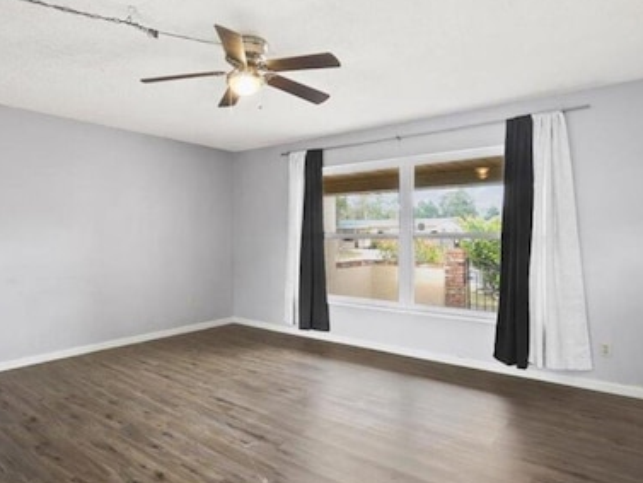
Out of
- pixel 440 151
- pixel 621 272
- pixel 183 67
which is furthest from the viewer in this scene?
pixel 440 151

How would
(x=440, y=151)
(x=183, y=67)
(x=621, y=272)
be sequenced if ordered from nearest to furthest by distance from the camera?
(x=183, y=67)
(x=621, y=272)
(x=440, y=151)

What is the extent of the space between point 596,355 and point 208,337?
3937 mm

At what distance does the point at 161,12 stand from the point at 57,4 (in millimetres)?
546

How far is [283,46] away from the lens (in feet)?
9.68

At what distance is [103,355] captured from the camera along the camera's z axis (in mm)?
4571

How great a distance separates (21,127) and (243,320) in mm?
3621

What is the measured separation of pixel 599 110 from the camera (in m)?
4.10

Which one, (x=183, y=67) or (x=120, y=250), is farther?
(x=120, y=250)

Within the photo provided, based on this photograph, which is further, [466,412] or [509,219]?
[509,219]

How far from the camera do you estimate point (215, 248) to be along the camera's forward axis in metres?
6.26

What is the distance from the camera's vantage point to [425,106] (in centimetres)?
445

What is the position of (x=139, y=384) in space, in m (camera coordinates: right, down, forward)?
(-1.57, 1.22, 3.77)

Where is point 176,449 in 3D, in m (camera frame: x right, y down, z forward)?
(-0.88, 1.25, 2.68)

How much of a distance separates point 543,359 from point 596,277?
0.80 m

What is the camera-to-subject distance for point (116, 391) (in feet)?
11.8

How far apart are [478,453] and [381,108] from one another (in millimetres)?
2996

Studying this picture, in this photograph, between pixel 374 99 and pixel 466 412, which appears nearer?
pixel 466 412

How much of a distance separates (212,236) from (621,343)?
4.56 metres

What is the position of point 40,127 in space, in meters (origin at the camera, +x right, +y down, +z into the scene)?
(-2.82, -1.14, 4.29)

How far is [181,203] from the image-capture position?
5765 mm

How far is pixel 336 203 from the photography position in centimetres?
573

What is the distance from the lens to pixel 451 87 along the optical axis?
12.9ft
